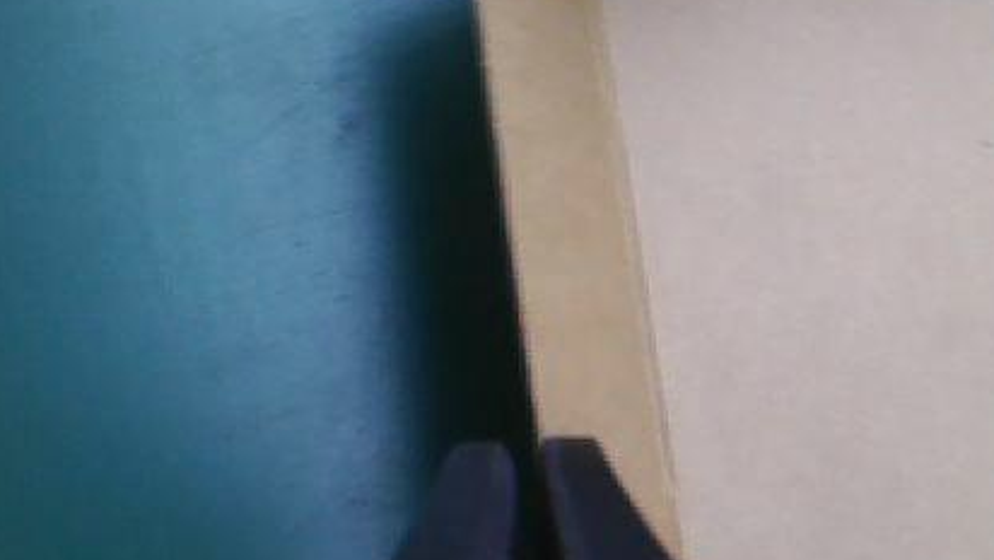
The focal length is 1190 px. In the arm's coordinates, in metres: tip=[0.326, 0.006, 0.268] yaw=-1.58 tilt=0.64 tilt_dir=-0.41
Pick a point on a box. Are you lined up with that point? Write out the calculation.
Box: at (898, 172)
Where the gripper would land, going straight down: (314, 506)
Gap right in the image ≈ 0.182 m
Gap up in the image ≈ 0.097 m
Image right, in the arm's axes = (cos(yaw), sin(yaw)) = (cos(-1.58), sin(-1.58)) = (-0.009, -1.000)
Image up, in the arm's axes = (-sin(yaw), cos(yaw)) = (1.000, -0.009)
Move = gap right × image right + gap up × image up = 0.182 × (-0.009, -1.000) + 0.097 × (1.000, -0.009) = (0.095, -0.183) m
Target = tip + move = (0.326, 0.006) + (0.095, -0.183) = (0.421, -0.177) m
Length of the move = √(0.095² + (-0.183)²) = 0.206 m
Lined up (within 0.02 m)? 0.206 ≥ 0.02, so no
